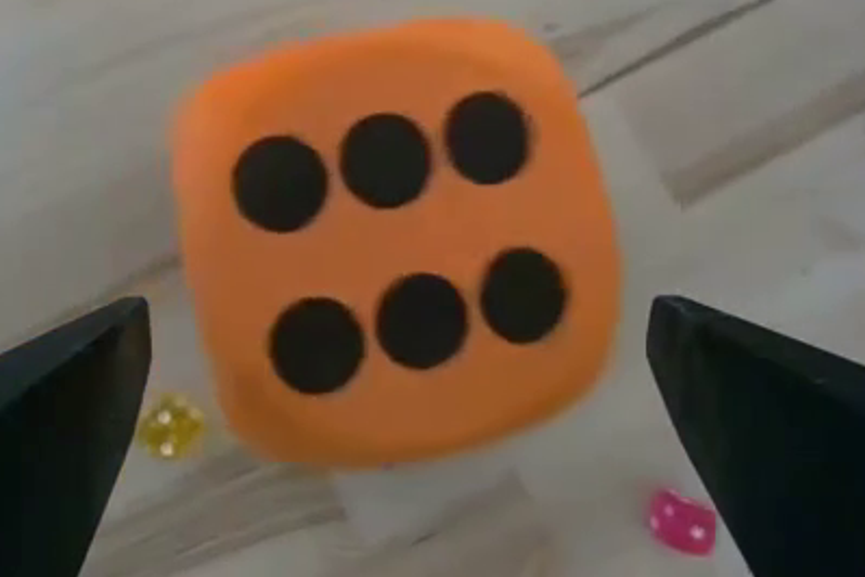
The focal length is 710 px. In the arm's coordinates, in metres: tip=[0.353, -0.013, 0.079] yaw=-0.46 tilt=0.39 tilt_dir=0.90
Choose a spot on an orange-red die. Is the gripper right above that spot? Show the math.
Orange-red die: pixel (389, 239)
Going straight down, the gripper lands at: (391, 311)
Error right in the image ≈ -0.001 m
Error up in the image ≈ 0.013 m
Image right, in the arm's axes = (cos(yaw), sin(yaw)) = (cos(-0.46), sin(-0.46)) = (0.896, -0.444)
Image up, in the arm's axes = (-sin(yaw), cos(yaw)) = (0.444, 0.896)
Move = error right × image right + error up × image up = -0.001 × (0.896, -0.444) + 0.013 × (0.444, 0.896) = (0.005, 0.012) m
New position = tip + move = (0.353, -0.013) + (0.005, 0.012) = (0.358, -0.001) m
Distance to move = √(0.005² + 0.012²) = 0.013 m
Lined up (within 0.02 m)? 0.013 < 0.02, so yes
